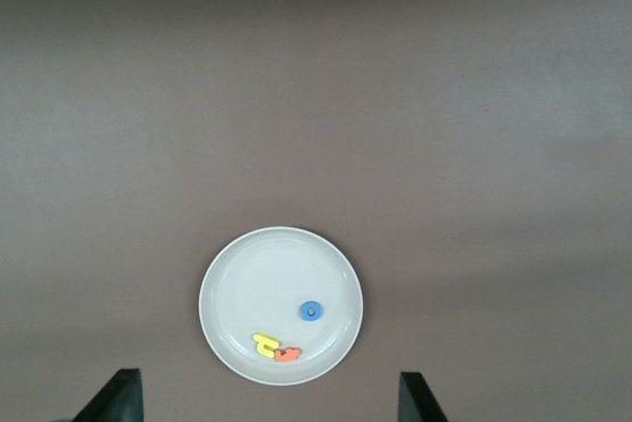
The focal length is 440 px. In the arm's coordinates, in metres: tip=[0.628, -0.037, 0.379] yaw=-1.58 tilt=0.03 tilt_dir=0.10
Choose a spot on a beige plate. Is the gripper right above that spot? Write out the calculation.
Beige plate: at (267, 272)
Where the gripper would land: (292, 244)
Gap right in the picture ≈ -0.032 m
Gap up in the picture ≈ -0.034 m
Picture right, in the arm's axes = (cos(yaw), sin(yaw)) = (cos(-1.58), sin(-1.58)) = (-0.009, -1.000)
Picture up, in the arm's axes = (-sin(yaw), cos(yaw)) = (1.000, -0.009)
Move = gap right · picture right + gap up · picture up = -0.032 · (-0.009, -1.000) + (-0.034) · (1.000, -0.009) = (-0.034, 0.032) m
Target = tip + move = (0.628, -0.037) + (-0.034, 0.032) = (0.594, -0.005) m
Length of the move = √((-0.034)² + 0.032²) = 0.047 m
Lined up (within 0.02 m)? 0.047 ≥ 0.02, so no
